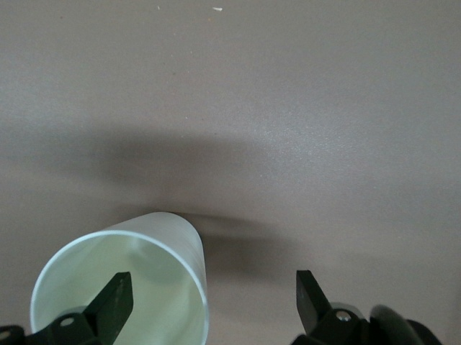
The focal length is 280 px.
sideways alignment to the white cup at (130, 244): 0.061 meters left.
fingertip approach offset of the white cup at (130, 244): 0.034 meters.
